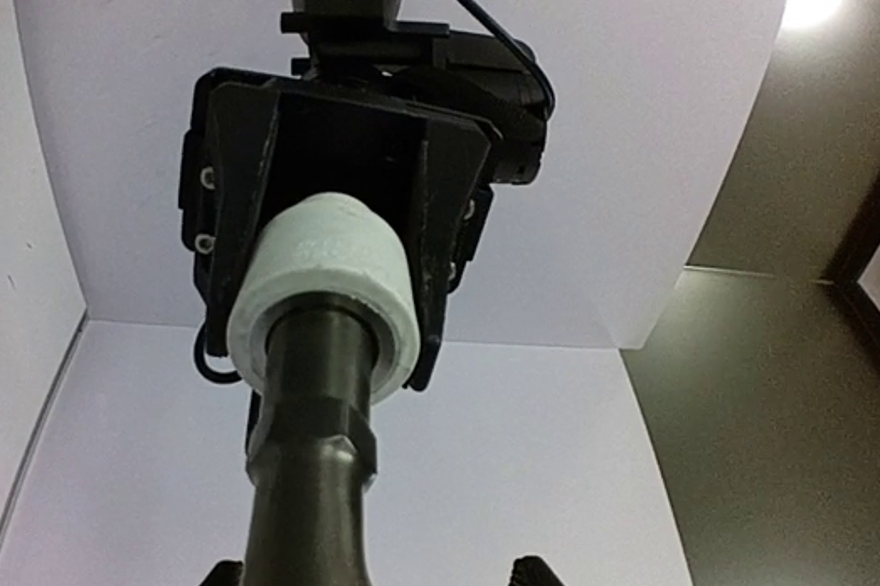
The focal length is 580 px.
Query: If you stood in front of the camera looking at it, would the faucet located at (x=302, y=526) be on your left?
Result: No
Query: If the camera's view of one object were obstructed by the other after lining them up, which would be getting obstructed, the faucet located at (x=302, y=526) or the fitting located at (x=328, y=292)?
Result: The fitting
